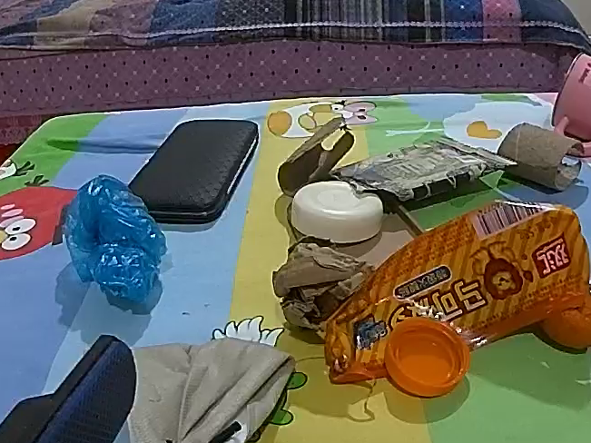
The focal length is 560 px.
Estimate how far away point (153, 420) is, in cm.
20.8
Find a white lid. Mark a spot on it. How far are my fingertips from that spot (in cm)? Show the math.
Where the fingertips would meet: pixel (359, 330), depth ≈ 13.1 cm
White lid: pixel (336, 213), depth ≈ 35.3 cm
Ahead = object depth - fingertip depth = 35.3 - 13.1 = 22.2 cm
Right of the fingertips ≈ -1.5 cm
Down from the fingertips ≈ -1.6 cm
Straight-line distance = sqrt(ahead^2 + right^2 + down^2) = sqrt(22.2^2 + (-1.5)^2 + (-1.6)^2) = 22.3 cm
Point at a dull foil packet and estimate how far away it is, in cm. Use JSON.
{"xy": [425, 174], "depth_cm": 39.5}
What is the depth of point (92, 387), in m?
0.088
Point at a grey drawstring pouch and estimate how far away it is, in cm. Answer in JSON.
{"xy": [202, 406], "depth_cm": 21.2}
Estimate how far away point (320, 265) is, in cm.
26.0
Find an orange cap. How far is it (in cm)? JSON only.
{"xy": [427, 358], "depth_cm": 26.1}
